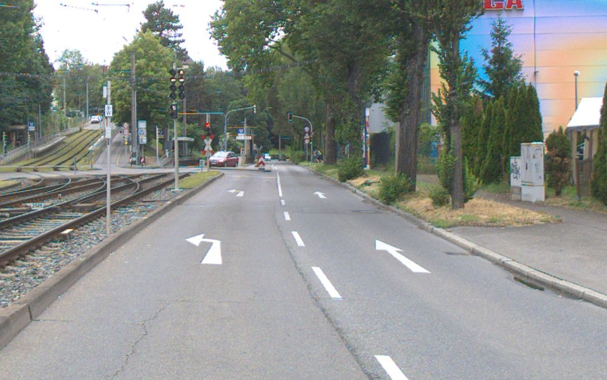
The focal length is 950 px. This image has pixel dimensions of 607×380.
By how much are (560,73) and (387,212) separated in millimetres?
42965

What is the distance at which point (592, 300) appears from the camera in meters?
11.4

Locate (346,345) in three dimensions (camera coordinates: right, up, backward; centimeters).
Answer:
(35, -122, -793)

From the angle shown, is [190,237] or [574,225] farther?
[574,225]

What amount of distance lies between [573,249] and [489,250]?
4.45 ft

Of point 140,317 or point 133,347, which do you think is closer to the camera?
point 133,347

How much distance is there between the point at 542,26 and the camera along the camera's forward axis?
66.2 metres

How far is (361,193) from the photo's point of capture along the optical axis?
36496 mm

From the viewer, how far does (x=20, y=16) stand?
246 feet

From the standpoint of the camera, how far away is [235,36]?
2673 inches

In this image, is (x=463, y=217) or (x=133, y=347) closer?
(x=133, y=347)

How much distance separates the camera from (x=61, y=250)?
1513 cm

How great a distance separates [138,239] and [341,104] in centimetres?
3870

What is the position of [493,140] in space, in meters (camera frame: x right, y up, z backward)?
(7.03, 1.78, -35.82)

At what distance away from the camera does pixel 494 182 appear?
3564cm

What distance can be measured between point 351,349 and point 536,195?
20.4 m

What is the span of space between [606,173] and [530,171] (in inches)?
180

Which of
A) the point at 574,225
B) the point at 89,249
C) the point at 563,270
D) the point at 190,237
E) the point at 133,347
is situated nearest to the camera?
the point at 133,347

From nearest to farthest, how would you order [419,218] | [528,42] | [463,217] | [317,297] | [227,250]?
1. [317,297]
2. [227,250]
3. [463,217]
4. [419,218]
5. [528,42]

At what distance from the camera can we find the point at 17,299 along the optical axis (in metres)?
9.29

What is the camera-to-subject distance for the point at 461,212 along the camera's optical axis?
853 inches

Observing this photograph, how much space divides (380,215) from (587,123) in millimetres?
9263

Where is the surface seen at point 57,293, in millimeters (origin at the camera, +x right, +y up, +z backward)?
(-2497, -998, -9508)
